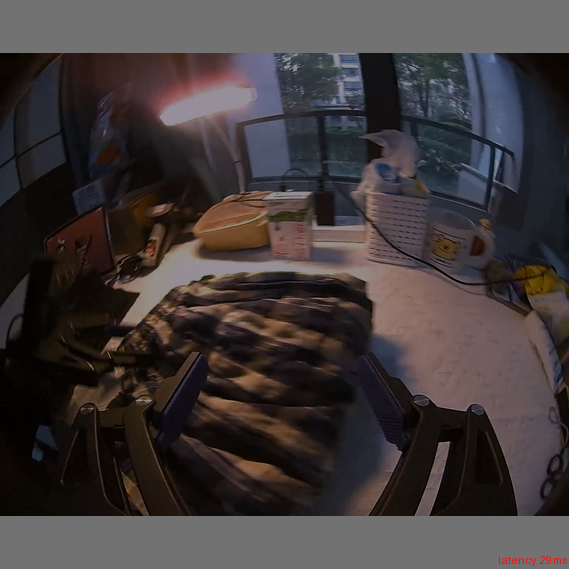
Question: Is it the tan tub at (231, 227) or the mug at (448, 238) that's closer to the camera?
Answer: The mug

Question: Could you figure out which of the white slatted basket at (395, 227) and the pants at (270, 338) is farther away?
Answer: The white slatted basket

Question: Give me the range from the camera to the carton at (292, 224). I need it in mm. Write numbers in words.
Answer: Three hundred twenty-one millimetres

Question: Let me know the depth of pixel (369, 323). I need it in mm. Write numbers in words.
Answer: One hundred eighty-three millimetres

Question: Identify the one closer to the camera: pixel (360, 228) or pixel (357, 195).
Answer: Pixel (357, 195)

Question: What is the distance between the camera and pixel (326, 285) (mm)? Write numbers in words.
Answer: One hundred eighty-three millimetres

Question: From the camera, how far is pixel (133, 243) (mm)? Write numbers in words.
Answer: Four hundred forty-three millimetres

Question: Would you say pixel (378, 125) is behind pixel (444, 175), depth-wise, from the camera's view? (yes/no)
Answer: No

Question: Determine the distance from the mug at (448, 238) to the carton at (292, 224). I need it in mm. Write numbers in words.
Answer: Two hundred forty-six millimetres

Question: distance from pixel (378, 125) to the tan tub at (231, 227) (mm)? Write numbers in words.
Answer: Three hundred thirty-eight millimetres

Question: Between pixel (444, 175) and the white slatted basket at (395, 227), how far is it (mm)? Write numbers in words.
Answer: Two thousand nineteen millimetres

